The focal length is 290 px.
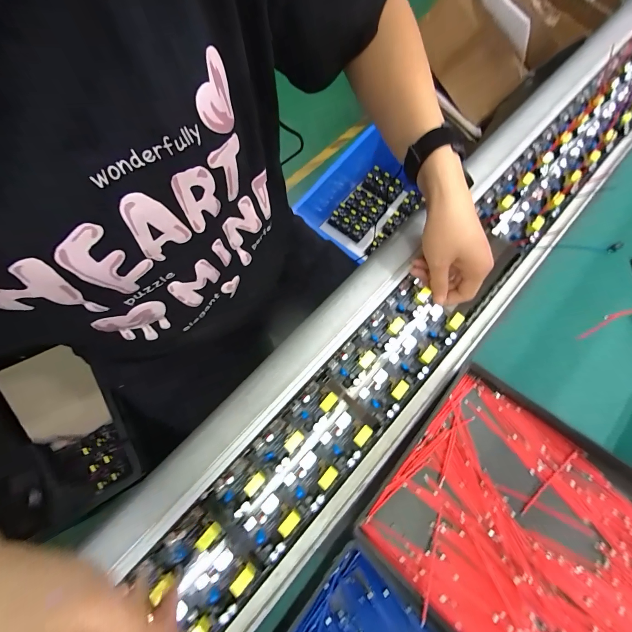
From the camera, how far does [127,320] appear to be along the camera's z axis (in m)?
0.271

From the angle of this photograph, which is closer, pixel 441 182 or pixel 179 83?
pixel 179 83

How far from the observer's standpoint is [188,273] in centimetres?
26.9

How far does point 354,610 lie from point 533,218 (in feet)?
1.542

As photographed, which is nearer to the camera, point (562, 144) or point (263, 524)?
point (263, 524)

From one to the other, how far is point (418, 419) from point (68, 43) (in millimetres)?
367

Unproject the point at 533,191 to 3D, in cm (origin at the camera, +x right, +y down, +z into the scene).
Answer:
(29.9, -17.1, 39.5)

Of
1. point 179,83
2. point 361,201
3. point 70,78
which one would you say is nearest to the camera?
point 70,78

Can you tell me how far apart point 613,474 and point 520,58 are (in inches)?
50.39

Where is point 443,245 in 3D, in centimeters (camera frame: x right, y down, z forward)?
(12.7, -7.1, 28.7)

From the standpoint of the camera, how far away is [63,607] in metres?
0.144

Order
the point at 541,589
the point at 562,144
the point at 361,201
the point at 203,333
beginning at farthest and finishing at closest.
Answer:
the point at 361,201 → the point at 562,144 → the point at 203,333 → the point at 541,589

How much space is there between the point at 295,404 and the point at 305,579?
0.148 m

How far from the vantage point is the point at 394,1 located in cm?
28.6

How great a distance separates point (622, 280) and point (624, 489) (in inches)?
9.79

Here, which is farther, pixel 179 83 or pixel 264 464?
pixel 264 464

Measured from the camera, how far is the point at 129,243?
8.09 inches

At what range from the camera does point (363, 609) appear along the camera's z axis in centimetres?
22.9

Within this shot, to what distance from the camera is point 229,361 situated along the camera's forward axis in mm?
376

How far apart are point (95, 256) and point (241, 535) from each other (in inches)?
10.53

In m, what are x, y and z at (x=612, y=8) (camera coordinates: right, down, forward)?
(1.115, -1.158, 1.079)

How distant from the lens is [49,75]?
0.481 feet

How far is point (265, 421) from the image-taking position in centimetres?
29.6
